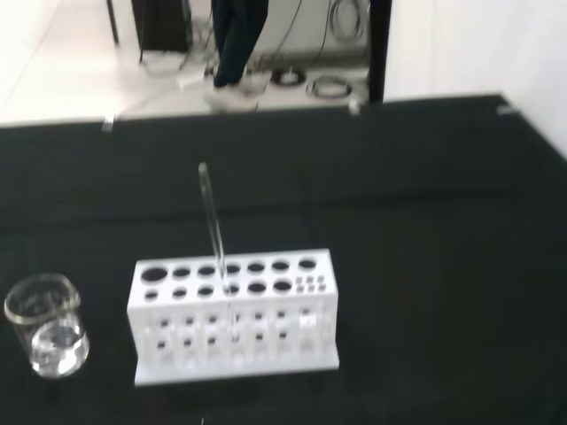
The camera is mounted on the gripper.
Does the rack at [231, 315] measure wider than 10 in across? Nope.
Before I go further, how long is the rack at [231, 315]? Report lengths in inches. 9.0 in.
